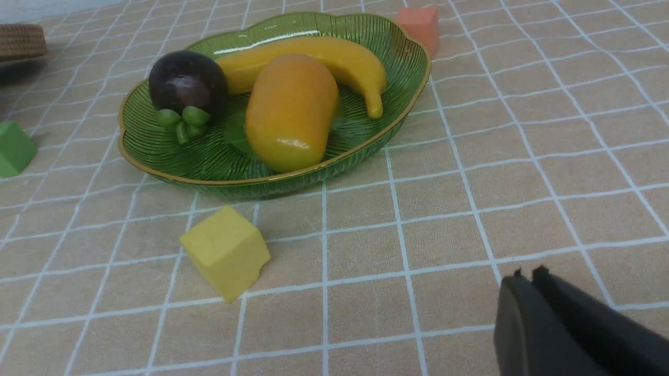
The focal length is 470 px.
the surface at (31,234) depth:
0.351 meters
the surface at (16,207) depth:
0.380 meters
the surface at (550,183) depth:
0.302 meters
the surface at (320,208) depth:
0.321 meters
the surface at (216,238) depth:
0.266 meters
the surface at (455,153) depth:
0.338 meters
